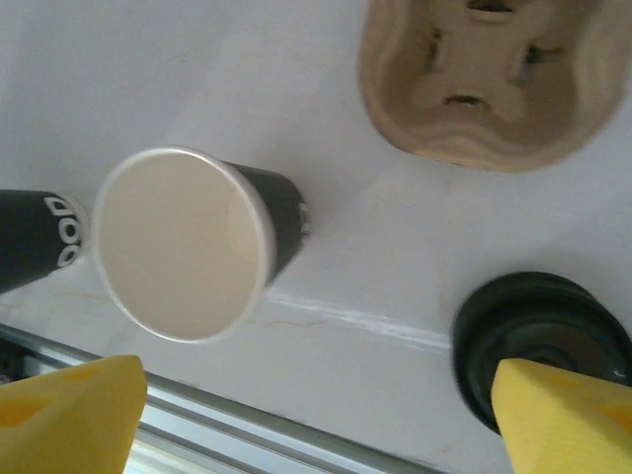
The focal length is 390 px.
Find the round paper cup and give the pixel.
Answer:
[183,242]

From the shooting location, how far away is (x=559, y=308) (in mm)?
203

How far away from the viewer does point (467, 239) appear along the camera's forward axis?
0.236 m

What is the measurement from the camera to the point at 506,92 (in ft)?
0.636

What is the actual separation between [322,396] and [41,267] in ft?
0.739

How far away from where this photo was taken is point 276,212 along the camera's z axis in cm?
18.1

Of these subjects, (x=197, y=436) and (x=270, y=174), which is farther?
(x=197, y=436)

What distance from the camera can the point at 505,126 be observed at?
172mm

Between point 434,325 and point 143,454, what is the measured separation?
285 millimetres

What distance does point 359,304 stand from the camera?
10.34 inches

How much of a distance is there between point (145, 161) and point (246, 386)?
200mm

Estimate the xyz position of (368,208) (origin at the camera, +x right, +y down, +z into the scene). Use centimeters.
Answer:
(3.5, -1.8, 25.0)

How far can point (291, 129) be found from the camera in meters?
0.256

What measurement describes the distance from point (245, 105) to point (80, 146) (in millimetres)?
148

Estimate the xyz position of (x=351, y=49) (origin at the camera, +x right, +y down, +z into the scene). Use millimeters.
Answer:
(23, -115, 237)

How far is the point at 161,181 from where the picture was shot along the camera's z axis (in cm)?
19.1

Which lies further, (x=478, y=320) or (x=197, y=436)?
(x=197, y=436)
